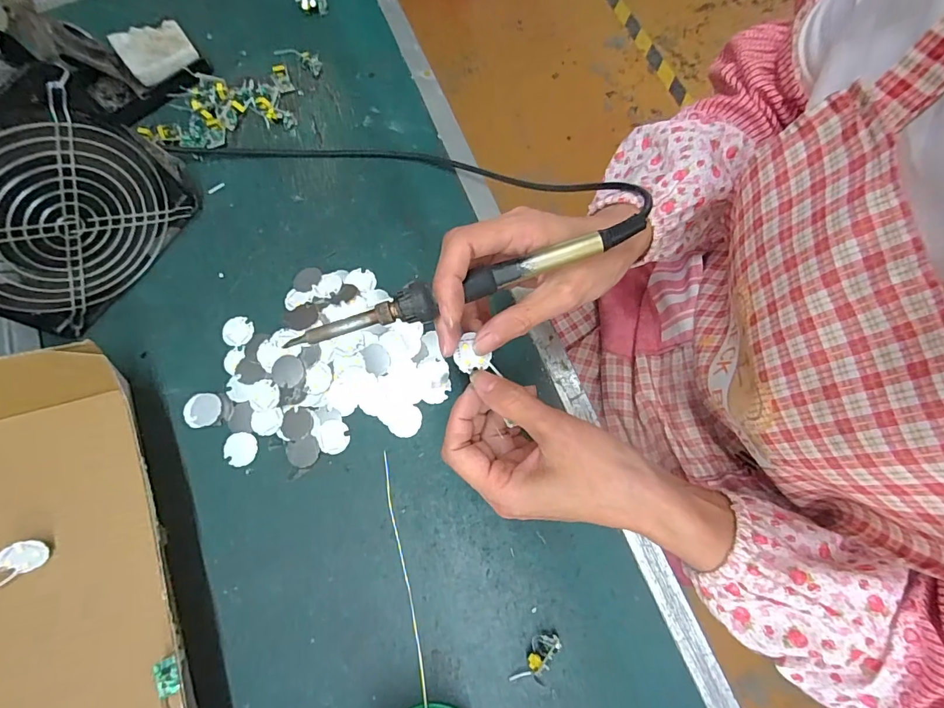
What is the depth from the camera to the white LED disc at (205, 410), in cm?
35.2
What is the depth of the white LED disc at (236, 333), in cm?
37.3
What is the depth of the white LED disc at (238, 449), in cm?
34.3
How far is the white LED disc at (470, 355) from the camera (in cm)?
27.5
